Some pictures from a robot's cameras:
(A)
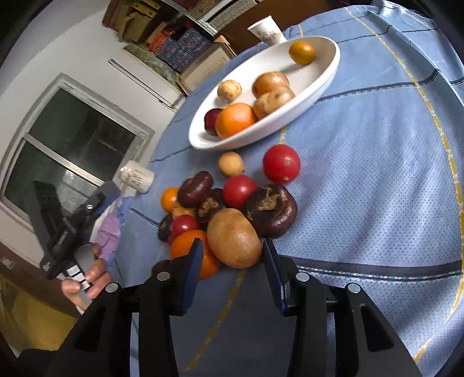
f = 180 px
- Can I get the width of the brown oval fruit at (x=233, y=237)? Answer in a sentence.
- That'd be about 32 millimeters.
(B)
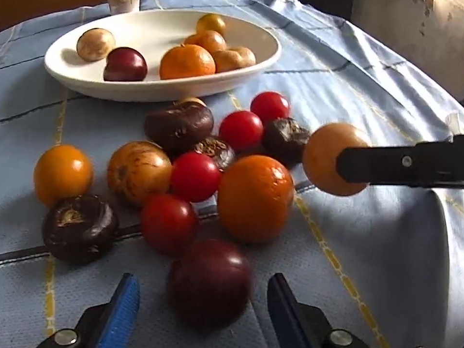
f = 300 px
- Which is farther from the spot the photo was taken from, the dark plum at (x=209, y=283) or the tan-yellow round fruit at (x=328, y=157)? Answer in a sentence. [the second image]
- The tan-yellow round fruit is further away.
